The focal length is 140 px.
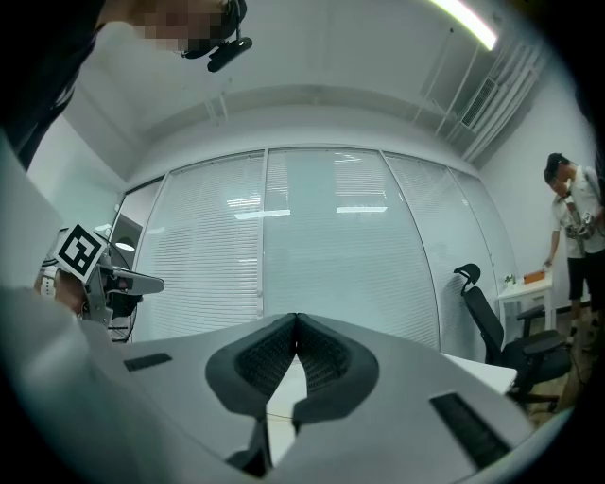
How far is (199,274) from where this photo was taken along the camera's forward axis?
2.441 feet

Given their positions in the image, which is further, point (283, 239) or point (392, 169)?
point (392, 169)

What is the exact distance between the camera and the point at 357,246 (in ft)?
2.732

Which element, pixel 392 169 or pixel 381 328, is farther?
pixel 392 169

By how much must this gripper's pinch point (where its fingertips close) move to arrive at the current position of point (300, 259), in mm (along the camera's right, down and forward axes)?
(-8, 47, 691)

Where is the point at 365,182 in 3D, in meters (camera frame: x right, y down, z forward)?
(0.491, -0.463, 1.024)

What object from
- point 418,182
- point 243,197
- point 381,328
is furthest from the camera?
point 418,182

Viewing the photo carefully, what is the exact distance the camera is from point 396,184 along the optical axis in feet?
3.410

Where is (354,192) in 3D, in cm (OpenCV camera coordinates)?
(37.4, -36.2, 98.2)

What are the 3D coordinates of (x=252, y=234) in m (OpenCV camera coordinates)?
(-0.304, -0.042, 0.841)

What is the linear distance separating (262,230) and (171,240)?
70.3cm

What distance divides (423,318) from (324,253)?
759 millimetres

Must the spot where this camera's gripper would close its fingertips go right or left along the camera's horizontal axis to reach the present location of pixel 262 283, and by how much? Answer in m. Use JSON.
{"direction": "left", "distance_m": 0.209}

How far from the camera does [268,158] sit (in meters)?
1.100

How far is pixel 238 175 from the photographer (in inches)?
40.35

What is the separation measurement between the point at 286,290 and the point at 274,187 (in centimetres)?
70.4

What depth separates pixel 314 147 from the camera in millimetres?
1155

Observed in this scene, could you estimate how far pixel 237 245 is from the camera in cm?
81.6

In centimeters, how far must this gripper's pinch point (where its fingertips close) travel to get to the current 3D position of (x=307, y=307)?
66.7

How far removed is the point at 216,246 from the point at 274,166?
743mm

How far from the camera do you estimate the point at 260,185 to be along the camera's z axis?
98.2cm

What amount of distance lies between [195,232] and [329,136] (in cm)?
147.3

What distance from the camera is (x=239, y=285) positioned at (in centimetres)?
73.1

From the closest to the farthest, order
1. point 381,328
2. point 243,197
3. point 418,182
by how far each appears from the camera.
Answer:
point 381,328 < point 243,197 < point 418,182

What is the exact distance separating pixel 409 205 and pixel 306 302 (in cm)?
105.4

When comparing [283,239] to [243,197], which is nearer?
[283,239]

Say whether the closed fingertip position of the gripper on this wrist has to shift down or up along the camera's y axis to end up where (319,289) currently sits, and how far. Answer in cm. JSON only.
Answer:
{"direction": "down", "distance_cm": 20.4}
